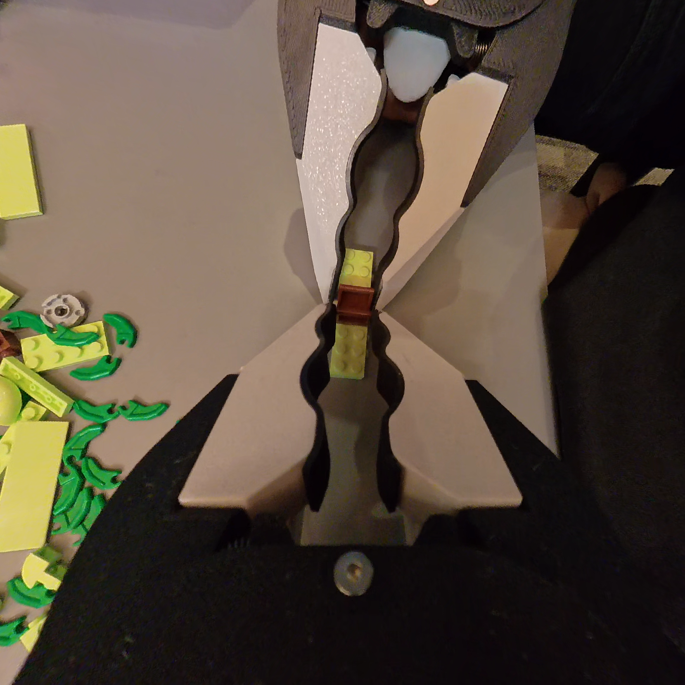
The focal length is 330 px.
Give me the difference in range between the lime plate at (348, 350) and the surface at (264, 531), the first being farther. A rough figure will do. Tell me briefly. By about 0.10 m.
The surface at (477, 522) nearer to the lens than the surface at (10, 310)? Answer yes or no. Yes
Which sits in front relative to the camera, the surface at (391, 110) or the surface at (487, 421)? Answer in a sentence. The surface at (487, 421) is nearer the lens.
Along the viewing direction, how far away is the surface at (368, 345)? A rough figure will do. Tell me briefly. 0.17 m, roughly.
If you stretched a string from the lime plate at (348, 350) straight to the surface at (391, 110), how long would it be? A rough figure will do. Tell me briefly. Roughly 0.13 m.
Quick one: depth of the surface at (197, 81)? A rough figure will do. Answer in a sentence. The depth is 0.19 m.
